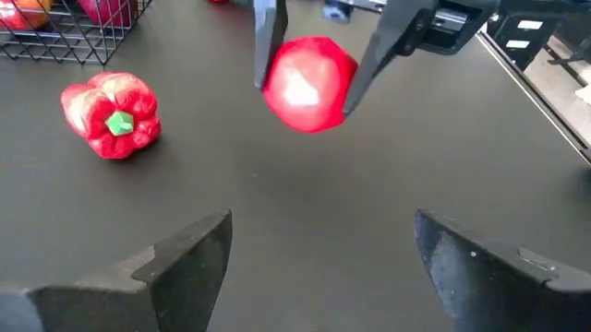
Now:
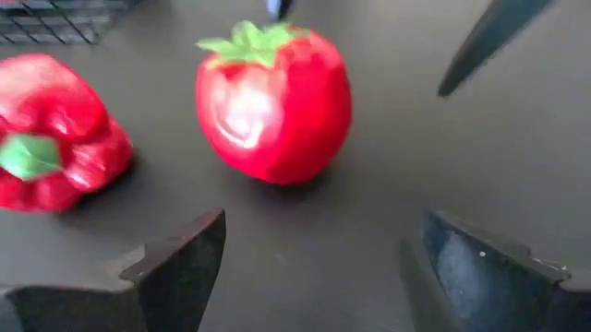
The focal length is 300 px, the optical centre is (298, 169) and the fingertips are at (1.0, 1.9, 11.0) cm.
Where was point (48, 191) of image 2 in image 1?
[122, 145]
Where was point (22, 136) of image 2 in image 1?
[121, 112]
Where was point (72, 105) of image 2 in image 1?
[145, 97]
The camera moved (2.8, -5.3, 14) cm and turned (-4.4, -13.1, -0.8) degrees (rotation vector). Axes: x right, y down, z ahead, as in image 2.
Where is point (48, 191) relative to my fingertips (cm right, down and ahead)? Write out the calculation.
Match in image 1: (122, 145)
Lens distortion: small
Corrected for the turn = (122, 145) rotated by (4.4, 13.1, 0.8) degrees = (204, 123)
Parallax in x = 204 - 48 = 156 px
Pixels from centre = 204 - 298 = -94 px
Depth = (focal length * move right - pixels from centre * move ahead) / parallax = (300 * 2.8 - (-94) * 14) / 156 = (840 - (-1316)) / 156 = 2156 / 156 = 13.8 cm
Right of the camera = (x - centre x) * depth / focal length = (48 - 298) * 13.8 / 300 = -11.5 cm
Down from the camera = (y - centre y) * depth / focal length = (191 - 169) * 13.8 / 300 = 1.0 cm
From the fingertips = (right, down, depth) - fingertips = (-11.5, 1.0, 13.8) - (1.0, 1.9, 11.0) = (-12.5, -0.9, 2.8) cm
Is that point where the fingertips would close? no
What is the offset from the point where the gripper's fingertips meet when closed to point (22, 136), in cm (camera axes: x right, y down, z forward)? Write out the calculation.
Match in image 1: (121, 112)
Lens distortion: small
Corrected for the turn = (121, 112) rotated by (4.4, 13.1, 0.8) degrees = (203, 93)
Parallax in x = 203 - 22 = 181 px
Pixels from centre = 203 - 298 = -95 px
Depth = (focal length * move right - pixels from centre * move ahead) / parallax = (300 * 2.8 - (-95) * 14) / 181 = (840 - (-1330)) / 181 = 2170 / 181 = 12.0 cm
Right of the camera ≈ -11.2 cm
Down from the camera ≈ -1.3 cm
From the fingertips = (right, down, depth) - fingertips = (-11.2, -1.3, 12.0) - (1.0, 1.9, 11.0) = (-12.2, -3.2, 1.0) cm
Is that point where the fingertips would close? no
